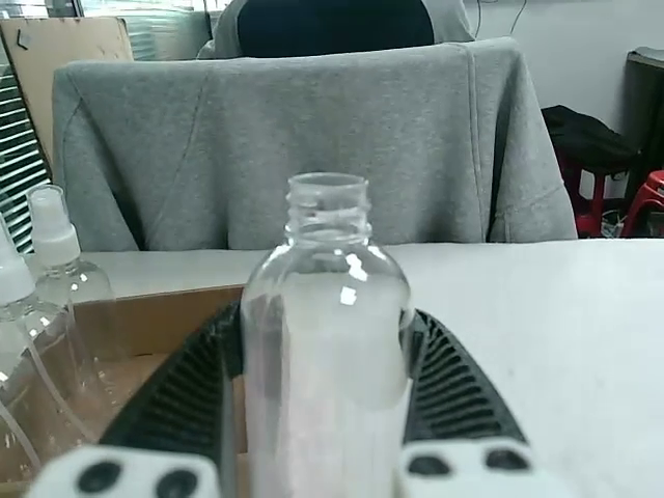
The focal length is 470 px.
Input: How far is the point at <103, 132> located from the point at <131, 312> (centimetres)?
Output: 22.8 centimetres
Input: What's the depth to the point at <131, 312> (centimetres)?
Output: 33.2 centimetres
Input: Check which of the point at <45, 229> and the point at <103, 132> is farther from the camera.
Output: the point at <103, 132>
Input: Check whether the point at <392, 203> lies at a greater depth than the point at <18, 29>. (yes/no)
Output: no
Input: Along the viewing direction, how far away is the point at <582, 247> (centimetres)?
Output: 49.6 centimetres
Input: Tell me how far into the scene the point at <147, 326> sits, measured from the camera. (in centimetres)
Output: 34.0 centimetres
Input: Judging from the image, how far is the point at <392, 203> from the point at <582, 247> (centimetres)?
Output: 20.7 centimetres
